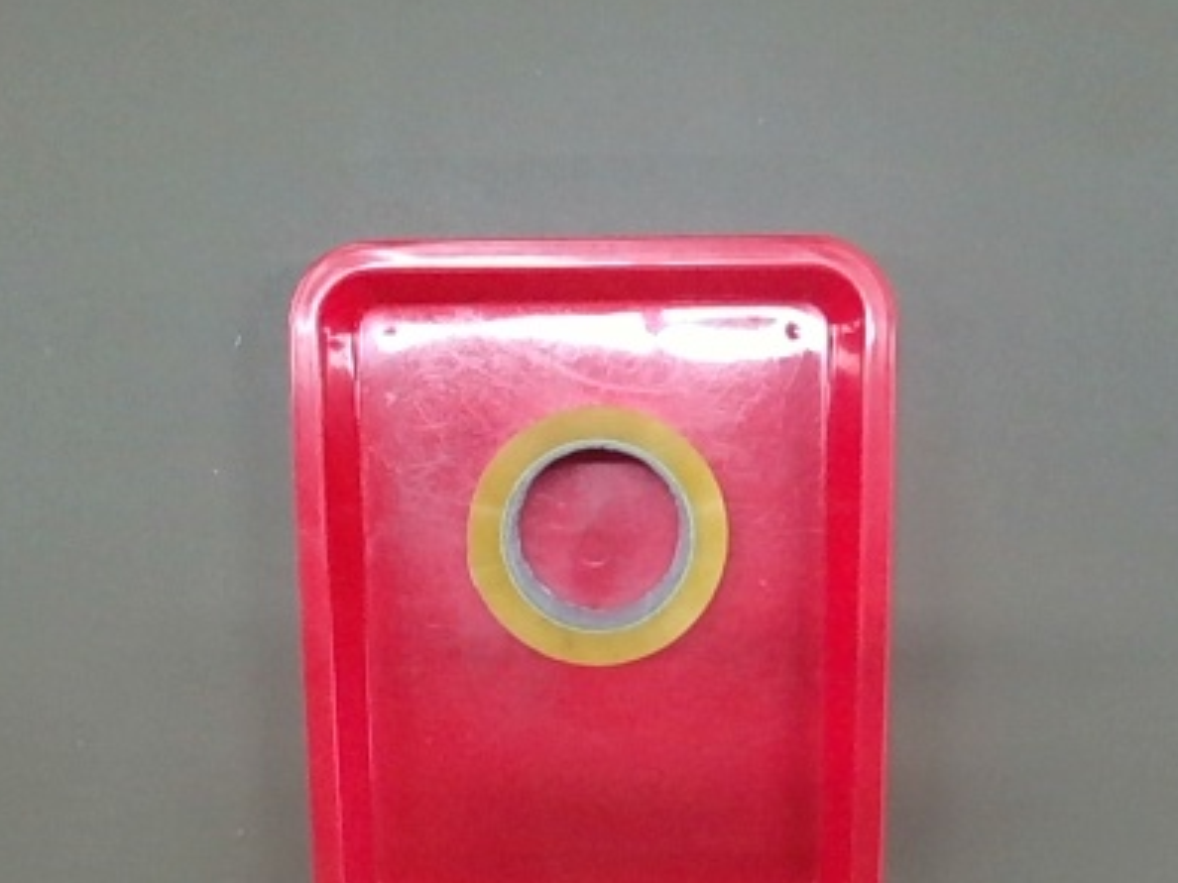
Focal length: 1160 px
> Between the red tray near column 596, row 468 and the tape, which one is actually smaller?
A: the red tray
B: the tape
B
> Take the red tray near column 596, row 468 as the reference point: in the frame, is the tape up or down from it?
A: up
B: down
B
